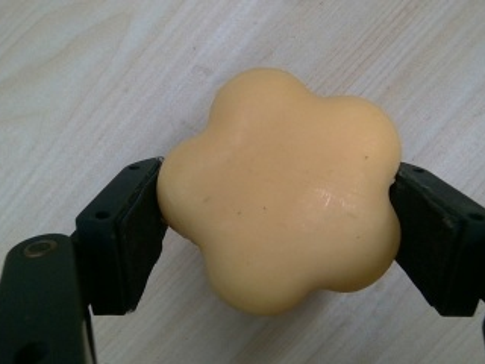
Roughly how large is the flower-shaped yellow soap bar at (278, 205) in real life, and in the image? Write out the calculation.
Actual size: about 5.9 cm
Edge pixels: (278, 70), (278, 311)
Size in the image = 311 - 70 = 241 px
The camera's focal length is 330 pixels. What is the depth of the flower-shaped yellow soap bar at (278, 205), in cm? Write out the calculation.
Distance = focal length * actual size / size in the image = 330 * 5.9 / 241 = 8.1 cm
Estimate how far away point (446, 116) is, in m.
0.14
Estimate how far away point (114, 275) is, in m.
0.07
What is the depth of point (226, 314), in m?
0.13
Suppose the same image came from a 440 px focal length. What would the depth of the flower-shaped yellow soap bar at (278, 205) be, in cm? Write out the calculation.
Distance = focal length * actual size / size in the image = 440 * 5.9 / 241 = 10.8 cm
